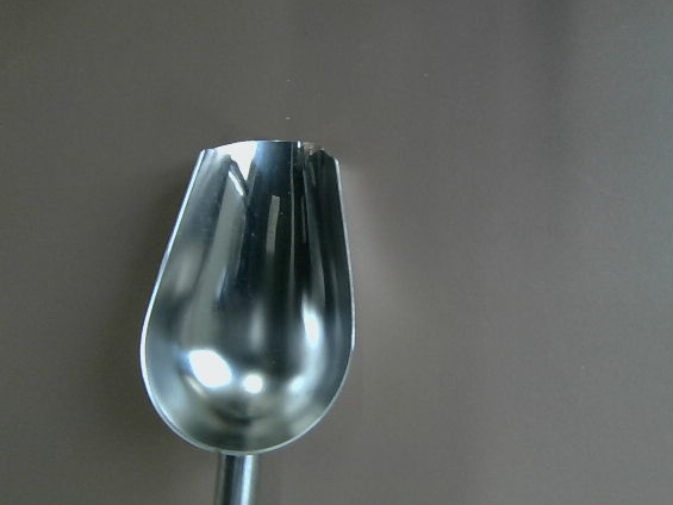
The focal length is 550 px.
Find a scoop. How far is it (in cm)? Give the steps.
Position in the image: (247, 343)
Edges: (143, 329), (353, 329)
Size in the image = 353 − 143 = 210 px
Physical size ≈ 9.8 cm
Depth = focal length × physical size / size in the image = 550 × 9.8 / 210 = 25.7 cm
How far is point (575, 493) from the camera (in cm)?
26.0
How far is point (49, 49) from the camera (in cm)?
30.7
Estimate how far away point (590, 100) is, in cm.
26.5
